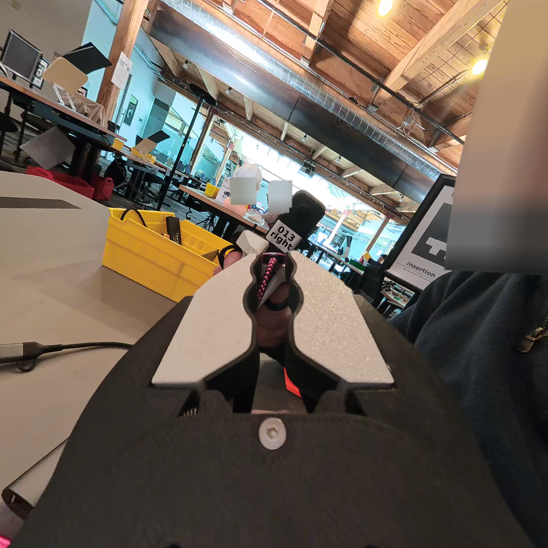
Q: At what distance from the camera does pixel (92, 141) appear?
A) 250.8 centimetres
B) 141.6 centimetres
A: A)
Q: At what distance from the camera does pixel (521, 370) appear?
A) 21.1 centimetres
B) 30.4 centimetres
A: A)
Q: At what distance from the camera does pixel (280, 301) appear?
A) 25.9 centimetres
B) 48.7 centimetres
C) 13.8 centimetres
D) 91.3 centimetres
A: A)
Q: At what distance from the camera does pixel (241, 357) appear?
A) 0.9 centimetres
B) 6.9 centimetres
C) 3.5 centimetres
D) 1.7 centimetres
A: B)
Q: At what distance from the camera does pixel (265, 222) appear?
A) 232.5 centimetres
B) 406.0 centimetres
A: A)
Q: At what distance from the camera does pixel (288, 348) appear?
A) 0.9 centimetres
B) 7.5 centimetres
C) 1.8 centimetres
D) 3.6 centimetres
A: B)
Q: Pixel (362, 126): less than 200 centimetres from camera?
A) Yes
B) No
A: B)
